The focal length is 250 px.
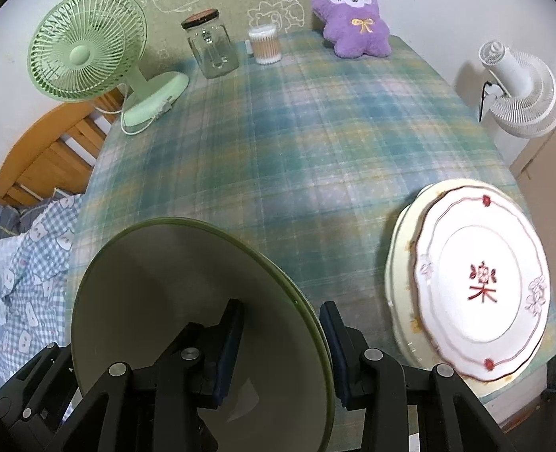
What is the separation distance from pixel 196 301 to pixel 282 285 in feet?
0.236

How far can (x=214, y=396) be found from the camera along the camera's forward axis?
0.193 feet

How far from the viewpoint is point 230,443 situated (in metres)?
0.094

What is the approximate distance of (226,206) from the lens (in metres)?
0.281

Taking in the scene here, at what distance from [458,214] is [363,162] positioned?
0.422ft

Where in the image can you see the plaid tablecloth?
[302, 152]

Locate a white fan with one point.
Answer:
[525, 92]

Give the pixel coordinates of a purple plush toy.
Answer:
(352,17)

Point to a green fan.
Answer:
[88,49]

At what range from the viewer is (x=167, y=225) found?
0.278 feet

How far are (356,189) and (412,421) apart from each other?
25.2 cm

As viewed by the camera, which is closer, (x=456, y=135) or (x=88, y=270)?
(x=88, y=270)

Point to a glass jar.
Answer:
(213,49)

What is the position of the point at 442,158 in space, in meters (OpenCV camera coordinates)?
(0.214, -0.094, 0.259)

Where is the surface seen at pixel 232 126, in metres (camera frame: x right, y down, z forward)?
(-0.068, -0.149, 0.341)

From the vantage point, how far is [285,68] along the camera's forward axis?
15.48 inches

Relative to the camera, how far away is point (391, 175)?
0.853 ft

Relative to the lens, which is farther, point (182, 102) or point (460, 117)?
point (182, 102)

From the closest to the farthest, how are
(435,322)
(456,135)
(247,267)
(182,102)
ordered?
(247,267)
(435,322)
(456,135)
(182,102)

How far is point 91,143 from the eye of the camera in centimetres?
59.2

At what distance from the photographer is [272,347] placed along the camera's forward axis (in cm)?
10.7

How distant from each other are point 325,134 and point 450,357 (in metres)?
0.284
